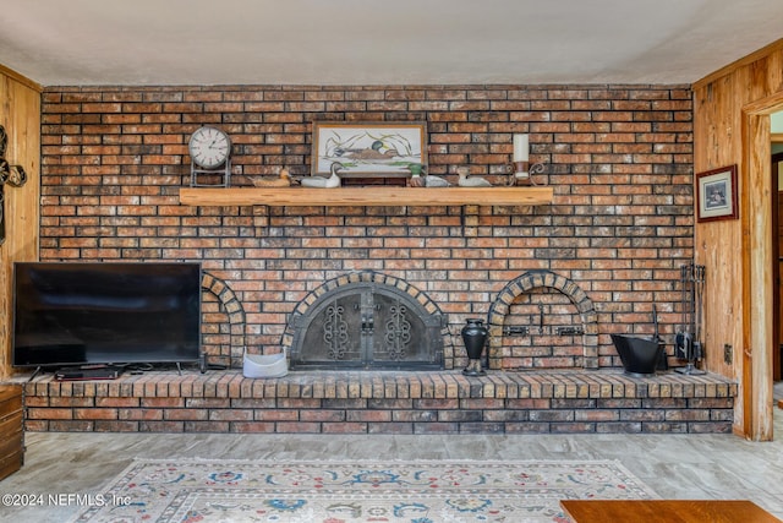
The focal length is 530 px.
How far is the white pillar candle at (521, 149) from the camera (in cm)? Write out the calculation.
Endpoints: (521, 133), (520, 162)
Real span ≈ 19.2 cm
Span in the image = √((521 − 520)² + (162 − 133)²) = 29 px
Depth = focal length × real span / span in the image = 530 × 19.2 / 29 = 350.9 cm
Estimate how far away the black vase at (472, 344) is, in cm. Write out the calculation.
Endpoints: (474, 318), (474, 376)
Real span ≈ 38.3 cm
Span in the image = 376 − 318 = 58 px
Depth = focal length × real span / span in the image = 530 × 38.3 / 58 = 350.0 cm
